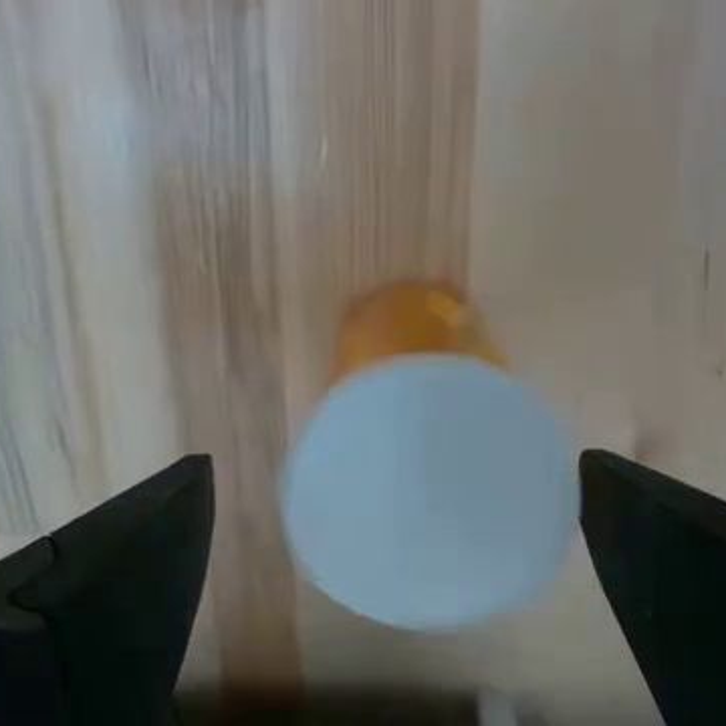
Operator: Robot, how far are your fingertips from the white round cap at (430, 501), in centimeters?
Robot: Roughly 1.6 cm.
